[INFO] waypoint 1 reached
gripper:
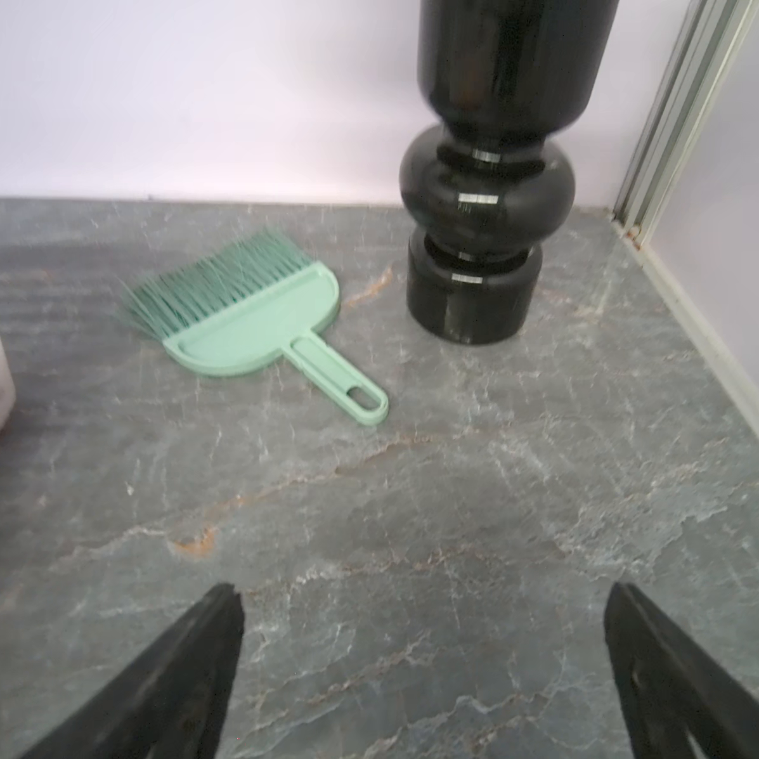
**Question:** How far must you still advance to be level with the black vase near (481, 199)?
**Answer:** ~17.0 centimeters

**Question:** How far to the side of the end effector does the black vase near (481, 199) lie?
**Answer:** right: 2.9 centimeters

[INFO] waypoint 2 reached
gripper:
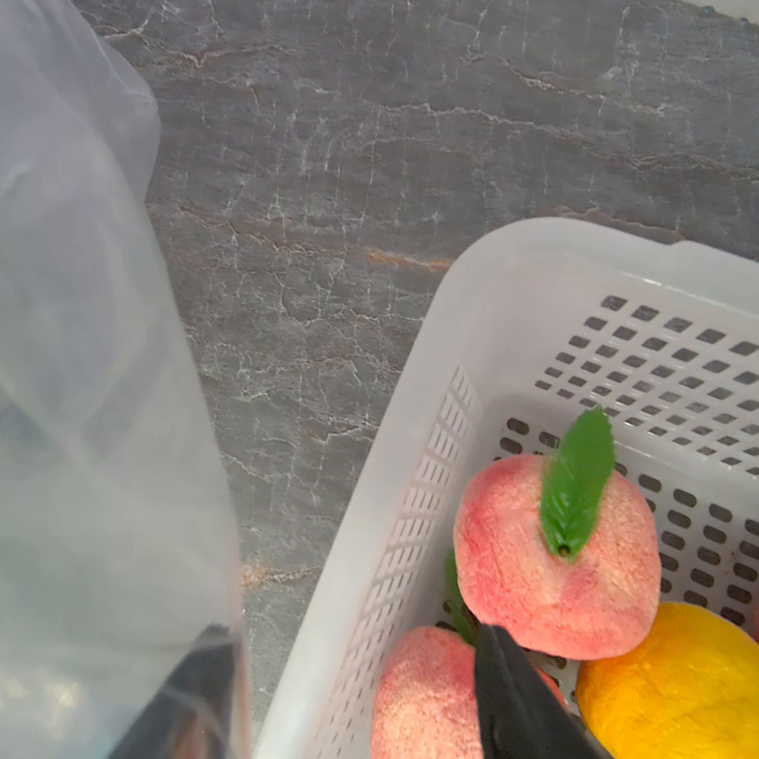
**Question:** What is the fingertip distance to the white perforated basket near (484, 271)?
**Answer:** ~11.0 centimeters

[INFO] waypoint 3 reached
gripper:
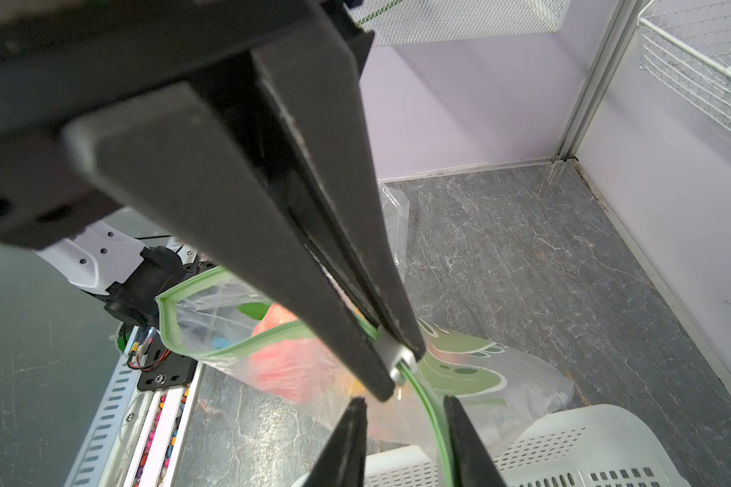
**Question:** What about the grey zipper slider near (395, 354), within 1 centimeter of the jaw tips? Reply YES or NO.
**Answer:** NO

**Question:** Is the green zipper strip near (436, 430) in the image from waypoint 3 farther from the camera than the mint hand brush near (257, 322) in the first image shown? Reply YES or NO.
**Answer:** NO

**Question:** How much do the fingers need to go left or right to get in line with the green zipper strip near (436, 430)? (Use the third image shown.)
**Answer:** right: 1.0 centimeters

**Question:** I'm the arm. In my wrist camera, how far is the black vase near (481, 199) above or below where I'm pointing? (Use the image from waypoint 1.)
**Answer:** up: 6.3 centimeters

